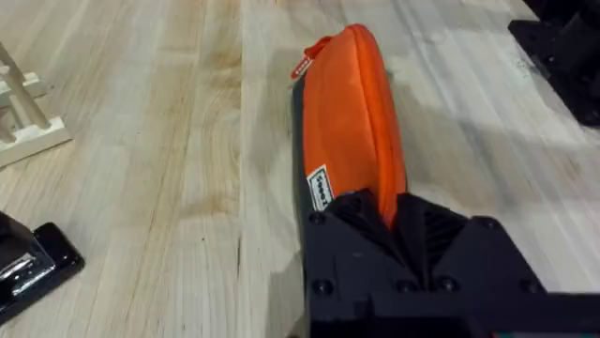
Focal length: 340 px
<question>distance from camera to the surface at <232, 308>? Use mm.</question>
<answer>It's 228 mm away.</answer>
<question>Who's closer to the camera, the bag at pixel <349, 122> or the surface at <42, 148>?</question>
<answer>That's the bag at pixel <349, 122>.</answer>
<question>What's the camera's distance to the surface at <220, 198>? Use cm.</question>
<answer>Somewhere near 27.5 cm.</answer>
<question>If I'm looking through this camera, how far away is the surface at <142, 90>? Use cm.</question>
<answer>The depth is 33.5 cm.</answer>
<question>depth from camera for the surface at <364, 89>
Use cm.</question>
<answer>20.8 cm.</answer>
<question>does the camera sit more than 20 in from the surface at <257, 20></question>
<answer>no</answer>
